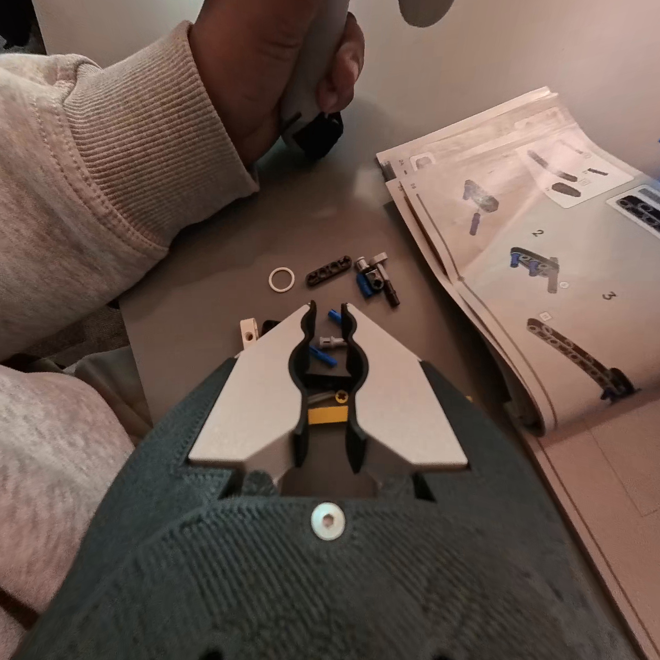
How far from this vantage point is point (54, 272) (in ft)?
0.488

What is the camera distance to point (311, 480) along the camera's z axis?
15.7 centimetres

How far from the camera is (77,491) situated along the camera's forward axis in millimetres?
107

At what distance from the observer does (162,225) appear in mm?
159

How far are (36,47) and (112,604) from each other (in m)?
1.025

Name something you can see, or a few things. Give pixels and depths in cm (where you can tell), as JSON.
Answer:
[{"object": "white ring", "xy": [281, 280]}, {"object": "short black beam", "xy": [328, 270], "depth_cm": 17.3}, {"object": "grey pin", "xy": [330, 341], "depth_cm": 16.2}, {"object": "booklet", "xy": [535, 267], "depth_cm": 15.1}]

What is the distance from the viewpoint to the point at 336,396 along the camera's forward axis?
0.160m

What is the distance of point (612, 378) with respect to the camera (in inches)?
4.96

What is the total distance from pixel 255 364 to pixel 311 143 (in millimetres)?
155

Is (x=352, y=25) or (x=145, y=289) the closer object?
(x=352, y=25)

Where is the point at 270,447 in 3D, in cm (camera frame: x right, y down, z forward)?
(-1.4, 2.8, 6.7)

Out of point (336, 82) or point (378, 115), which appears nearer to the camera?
point (336, 82)

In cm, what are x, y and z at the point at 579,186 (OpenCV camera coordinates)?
(15.1, -8.7, 16.8)

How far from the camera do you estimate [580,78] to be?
189 mm

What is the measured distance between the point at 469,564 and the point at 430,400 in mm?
39

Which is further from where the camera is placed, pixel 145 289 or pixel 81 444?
pixel 145 289

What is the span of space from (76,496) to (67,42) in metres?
0.332

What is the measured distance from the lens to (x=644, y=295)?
13.3cm
